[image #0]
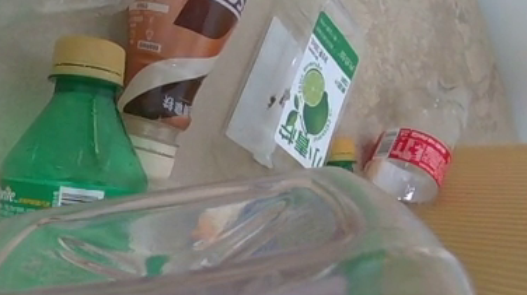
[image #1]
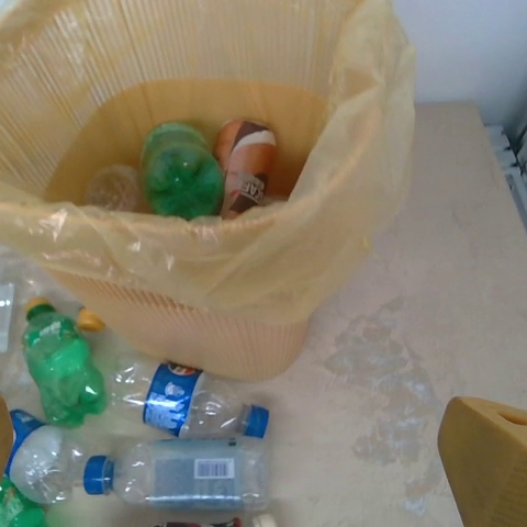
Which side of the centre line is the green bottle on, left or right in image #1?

Left.

